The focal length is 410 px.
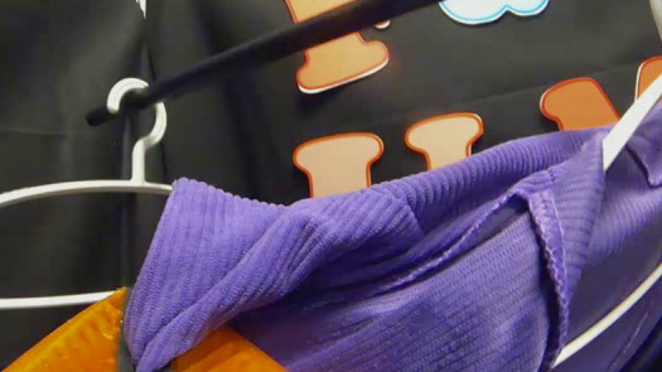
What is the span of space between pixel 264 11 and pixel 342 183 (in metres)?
0.387

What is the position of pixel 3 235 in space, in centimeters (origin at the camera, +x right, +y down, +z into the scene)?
(-34.8, 8.5, 34.0)

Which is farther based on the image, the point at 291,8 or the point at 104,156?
the point at 291,8

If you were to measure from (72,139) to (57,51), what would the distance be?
16.1cm

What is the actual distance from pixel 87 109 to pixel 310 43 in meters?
0.491

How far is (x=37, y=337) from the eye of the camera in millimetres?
364

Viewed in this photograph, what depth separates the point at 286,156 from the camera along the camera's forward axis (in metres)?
0.689

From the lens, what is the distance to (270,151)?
0.698m

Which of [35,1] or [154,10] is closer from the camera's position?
[35,1]

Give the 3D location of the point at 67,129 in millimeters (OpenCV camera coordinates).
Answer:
(-367, -82, 473)

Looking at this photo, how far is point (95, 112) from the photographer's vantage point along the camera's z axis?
0.268 m

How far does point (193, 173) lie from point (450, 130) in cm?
45.6

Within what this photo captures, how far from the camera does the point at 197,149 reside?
70.7 centimetres

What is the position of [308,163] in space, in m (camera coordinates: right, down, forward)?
(-0.038, -0.042, 0.670)

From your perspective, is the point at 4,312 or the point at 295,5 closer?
the point at 4,312

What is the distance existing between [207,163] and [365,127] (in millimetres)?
291

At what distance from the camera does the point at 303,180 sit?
68.2cm

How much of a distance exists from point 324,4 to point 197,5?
279mm

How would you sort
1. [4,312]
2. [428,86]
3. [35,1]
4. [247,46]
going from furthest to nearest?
[428,86]
[35,1]
[4,312]
[247,46]

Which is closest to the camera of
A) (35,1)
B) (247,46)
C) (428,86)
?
(247,46)

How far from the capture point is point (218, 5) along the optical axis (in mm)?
703

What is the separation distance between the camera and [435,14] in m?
0.634

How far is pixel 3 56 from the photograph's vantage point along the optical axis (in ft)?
1.152
